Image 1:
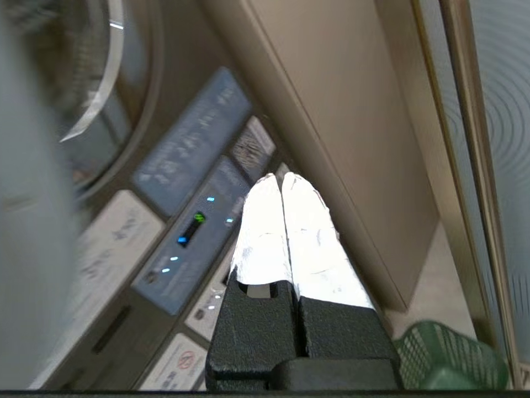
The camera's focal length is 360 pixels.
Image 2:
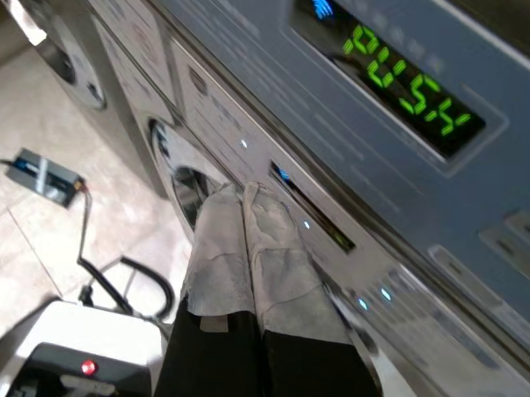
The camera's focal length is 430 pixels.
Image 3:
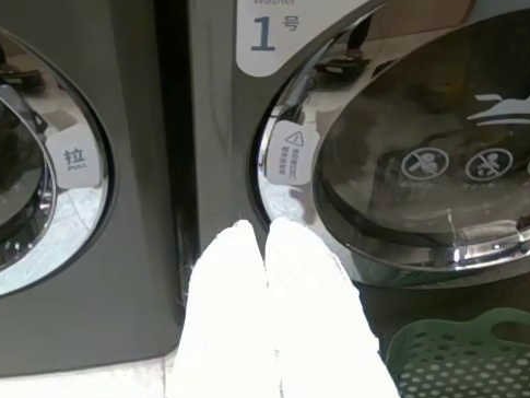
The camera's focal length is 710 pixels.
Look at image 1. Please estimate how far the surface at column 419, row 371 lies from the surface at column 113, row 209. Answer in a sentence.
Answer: The distance separating the surface at column 419, row 371 and the surface at column 113, row 209 is roughly 113.3 cm.
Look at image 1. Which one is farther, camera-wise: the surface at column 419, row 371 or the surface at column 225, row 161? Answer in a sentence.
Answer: From the camera's viewpoint, the farther of the surface at column 419, row 371 and the surface at column 225, row 161 is the surface at column 419, row 371.
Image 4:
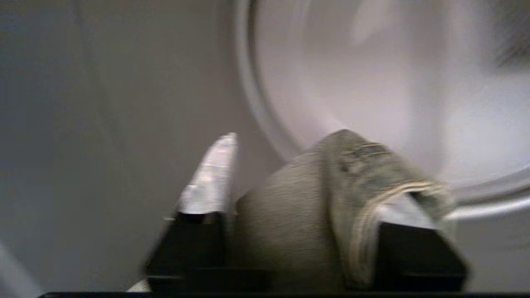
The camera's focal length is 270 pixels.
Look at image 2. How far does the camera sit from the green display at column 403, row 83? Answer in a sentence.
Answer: The green display at column 403, row 83 lies at roughly 13.2 cm from the camera.
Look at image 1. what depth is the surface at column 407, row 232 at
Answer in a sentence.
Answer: The surface at column 407, row 232 appears at a camera distance of 135.9 cm.
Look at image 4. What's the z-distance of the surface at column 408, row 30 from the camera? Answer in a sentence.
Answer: Seen from the camera, the surface at column 408, row 30 lies at a depth of 31.4 cm.
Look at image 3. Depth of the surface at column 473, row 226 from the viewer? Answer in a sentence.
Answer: Looking through the camera, the surface at column 473, row 226 is about 94.2 cm away.
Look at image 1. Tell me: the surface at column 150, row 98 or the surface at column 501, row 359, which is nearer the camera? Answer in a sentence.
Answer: Between the surface at column 150, row 98 and the surface at column 501, row 359, the one closer to the camera is the surface at column 150, row 98.
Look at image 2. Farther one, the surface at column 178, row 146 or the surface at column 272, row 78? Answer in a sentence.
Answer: As for the surface at column 178, row 146 and the surface at column 272, row 78, the farther away is the surface at column 178, row 146.
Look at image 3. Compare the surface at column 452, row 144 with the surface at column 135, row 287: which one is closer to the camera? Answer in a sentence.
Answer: The surface at column 452, row 144 and the surface at column 135, row 287 differ in depth, and the closer of them is the surface at column 452, row 144.
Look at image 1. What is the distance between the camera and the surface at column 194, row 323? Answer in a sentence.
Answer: In camera coordinates, the surface at column 194, row 323 has a depth of 63.1 cm.
